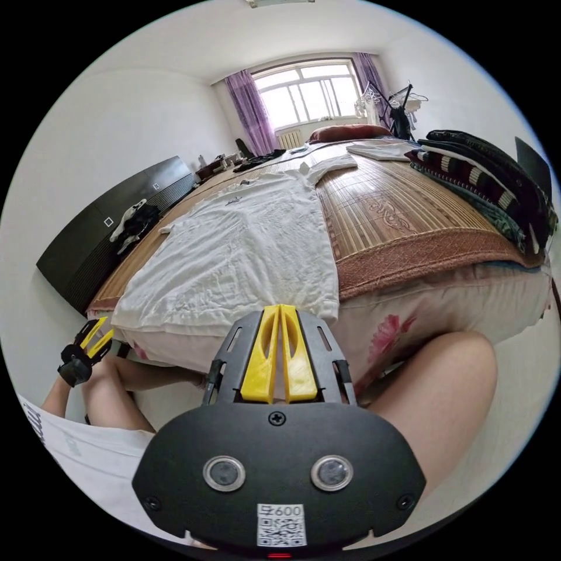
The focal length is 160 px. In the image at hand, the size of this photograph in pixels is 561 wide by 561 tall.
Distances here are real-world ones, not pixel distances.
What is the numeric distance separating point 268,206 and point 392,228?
0.376m

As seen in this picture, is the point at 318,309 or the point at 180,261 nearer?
the point at 318,309

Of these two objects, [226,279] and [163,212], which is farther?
[163,212]

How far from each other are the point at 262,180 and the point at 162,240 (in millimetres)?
621

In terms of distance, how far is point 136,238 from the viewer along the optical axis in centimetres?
96.2

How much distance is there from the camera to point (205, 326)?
281mm

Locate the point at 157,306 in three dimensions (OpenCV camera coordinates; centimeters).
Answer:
(-31.5, 4.6, 35.4)

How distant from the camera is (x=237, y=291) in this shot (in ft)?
0.964

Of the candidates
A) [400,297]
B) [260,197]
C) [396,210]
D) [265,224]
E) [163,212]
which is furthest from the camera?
[163,212]

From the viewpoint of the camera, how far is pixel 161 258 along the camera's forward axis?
54.2 cm

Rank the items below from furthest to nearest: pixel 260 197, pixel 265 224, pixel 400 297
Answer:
pixel 260 197 > pixel 265 224 > pixel 400 297

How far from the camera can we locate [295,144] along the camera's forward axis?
3503 millimetres

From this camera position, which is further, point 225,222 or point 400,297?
point 225,222

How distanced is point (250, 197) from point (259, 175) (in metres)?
0.413

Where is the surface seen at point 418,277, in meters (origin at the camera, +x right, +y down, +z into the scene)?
(0.172, -0.014, 0.162)

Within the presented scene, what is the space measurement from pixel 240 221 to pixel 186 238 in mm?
263

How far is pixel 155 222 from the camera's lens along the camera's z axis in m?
1.105

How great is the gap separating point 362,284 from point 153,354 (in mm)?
587

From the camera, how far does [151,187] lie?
1.414 metres

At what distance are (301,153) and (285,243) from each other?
121.1 centimetres

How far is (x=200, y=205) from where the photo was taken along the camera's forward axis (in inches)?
33.87

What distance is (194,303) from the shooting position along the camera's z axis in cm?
31.7

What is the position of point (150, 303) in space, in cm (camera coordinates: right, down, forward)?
(-36.0, 4.1, 37.4)
